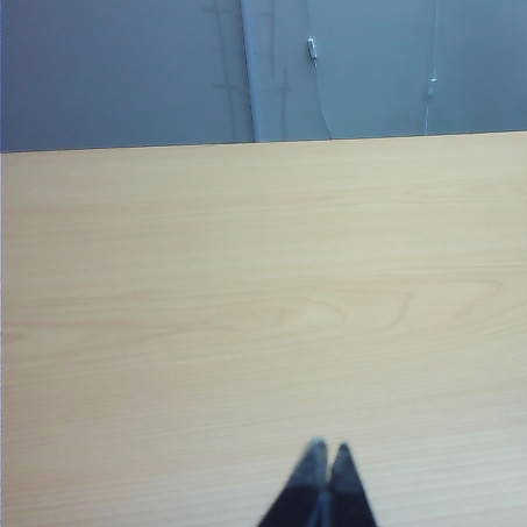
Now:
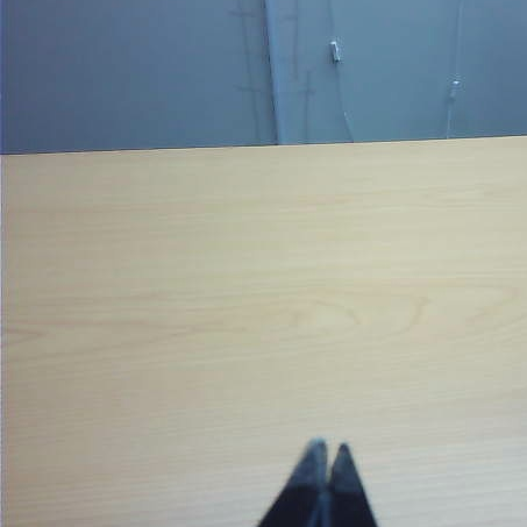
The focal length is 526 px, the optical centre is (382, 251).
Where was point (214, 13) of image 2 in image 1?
[189, 9]
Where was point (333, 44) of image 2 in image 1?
[310, 41]
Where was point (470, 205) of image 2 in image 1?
[453, 201]
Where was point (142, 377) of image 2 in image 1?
[129, 378]
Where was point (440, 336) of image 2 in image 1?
[427, 331]
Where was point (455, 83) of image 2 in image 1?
[432, 80]
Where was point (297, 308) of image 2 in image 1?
[284, 306]
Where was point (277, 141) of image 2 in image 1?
[254, 139]
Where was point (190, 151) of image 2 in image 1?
[168, 150]
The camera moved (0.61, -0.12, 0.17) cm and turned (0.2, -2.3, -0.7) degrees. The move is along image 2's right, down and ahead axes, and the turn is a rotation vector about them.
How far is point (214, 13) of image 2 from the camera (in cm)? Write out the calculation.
In image 1: (189, 9)
Lens distortion: small
Without the rotation = (189, 9) rotated by (-0.2, 2.3, 0.7) degrees = (216, 12)
Shift in x = 216 - 214 = 2 px, too small to triangulate
Depth ≈ 171.9 cm
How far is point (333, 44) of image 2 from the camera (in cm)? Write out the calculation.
In image 1: (310, 41)
Lens distortion: small
Without the rotation = (310, 41) rotated by (-0.2, 2.3, 0.7) degrees = (334, 43)
Shift in x = 334 - 333 = 1 px, too small to triangulate
Depth ≈ 182.8 cm
